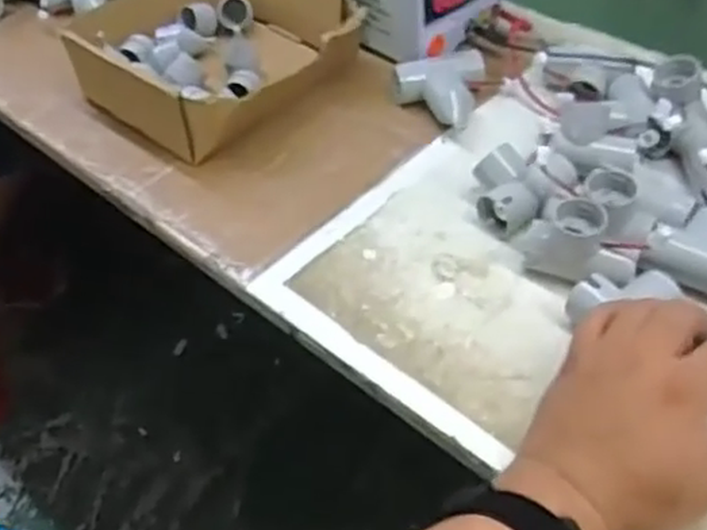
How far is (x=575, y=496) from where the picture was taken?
40.7cm

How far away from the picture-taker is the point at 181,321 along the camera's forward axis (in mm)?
1527

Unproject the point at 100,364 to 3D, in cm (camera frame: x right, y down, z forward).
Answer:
(-46.5, 18.2, 150.2)

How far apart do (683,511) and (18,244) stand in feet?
4.226

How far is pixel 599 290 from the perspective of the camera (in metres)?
0.519

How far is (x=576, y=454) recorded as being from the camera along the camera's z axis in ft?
1.357

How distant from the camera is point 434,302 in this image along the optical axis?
0.562 m

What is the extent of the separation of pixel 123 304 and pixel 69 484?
1.104 ft

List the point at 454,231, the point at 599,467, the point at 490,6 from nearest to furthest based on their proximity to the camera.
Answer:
the point at 599,467, the point at 454,231, the point at 490,6

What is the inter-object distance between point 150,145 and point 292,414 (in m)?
0.690

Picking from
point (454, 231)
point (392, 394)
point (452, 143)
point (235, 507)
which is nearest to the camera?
point (392, 394)

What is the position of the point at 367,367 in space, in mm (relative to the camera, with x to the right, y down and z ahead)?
(9, 66, 533)

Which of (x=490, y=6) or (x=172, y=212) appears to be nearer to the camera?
(x=172, y=212)

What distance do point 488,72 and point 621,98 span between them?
0.414ft

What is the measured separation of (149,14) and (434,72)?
0.323 metres

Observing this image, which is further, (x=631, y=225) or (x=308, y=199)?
(x=308, y=199)

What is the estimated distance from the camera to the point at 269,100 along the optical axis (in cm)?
68.9

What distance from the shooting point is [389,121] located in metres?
0.713

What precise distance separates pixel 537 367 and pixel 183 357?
107.1 centimetres

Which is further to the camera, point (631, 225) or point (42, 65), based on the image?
point (42, 65)

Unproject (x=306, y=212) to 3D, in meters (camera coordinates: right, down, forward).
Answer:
(-0.037, -0.041, 0.635)

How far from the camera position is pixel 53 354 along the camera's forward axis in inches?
59.40

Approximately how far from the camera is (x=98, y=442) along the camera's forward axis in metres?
1.402
